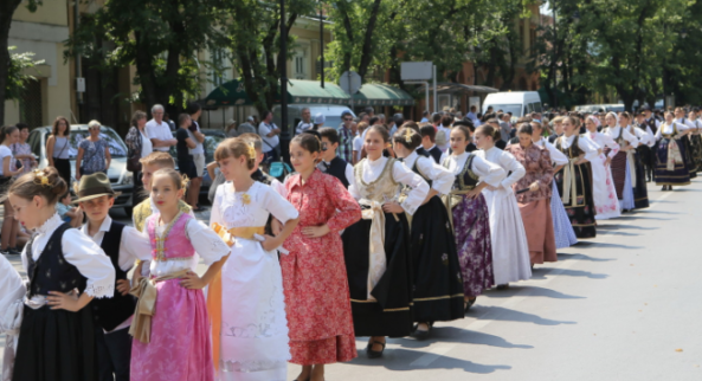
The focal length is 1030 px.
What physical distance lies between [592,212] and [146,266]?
10.1 meters

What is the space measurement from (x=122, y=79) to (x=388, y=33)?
11931 mm

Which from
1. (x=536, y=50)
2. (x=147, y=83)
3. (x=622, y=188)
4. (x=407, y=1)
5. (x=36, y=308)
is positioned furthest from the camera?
(x=536, y=50)

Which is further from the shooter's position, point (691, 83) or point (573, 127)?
point (691, 83)

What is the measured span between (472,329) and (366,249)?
160 cm

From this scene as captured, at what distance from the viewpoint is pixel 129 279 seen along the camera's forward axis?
5.17 meters

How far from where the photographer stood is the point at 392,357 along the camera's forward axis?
7503mm

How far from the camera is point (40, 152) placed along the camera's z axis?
17.3 metres

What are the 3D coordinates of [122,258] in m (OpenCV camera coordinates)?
(-1.15, 0.34, 5.16)

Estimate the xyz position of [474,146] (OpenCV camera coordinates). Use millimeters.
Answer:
(1342, -484, 11177)

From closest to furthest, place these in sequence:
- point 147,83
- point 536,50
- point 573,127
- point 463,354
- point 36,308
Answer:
point 36,308 < point 463,354 < point 573,127 < point 147,83 < point 536,50

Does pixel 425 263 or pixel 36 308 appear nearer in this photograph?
pixel 36 308

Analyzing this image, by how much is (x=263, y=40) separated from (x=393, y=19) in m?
14.2

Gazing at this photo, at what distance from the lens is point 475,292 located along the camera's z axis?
9.28 metres

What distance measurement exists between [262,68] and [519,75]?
46830 mm

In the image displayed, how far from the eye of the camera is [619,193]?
18226 millimetres

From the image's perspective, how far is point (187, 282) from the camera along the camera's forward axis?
521cm

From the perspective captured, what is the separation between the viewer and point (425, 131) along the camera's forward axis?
9.38 metres

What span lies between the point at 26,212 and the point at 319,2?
24.1m

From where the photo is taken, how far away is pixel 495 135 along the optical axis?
10.1m

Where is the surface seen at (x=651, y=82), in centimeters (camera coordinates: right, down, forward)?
(1860, -670, 6339)

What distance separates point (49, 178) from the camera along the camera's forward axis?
14.8 ft

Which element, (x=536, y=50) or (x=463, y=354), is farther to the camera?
(x=536, y=50)
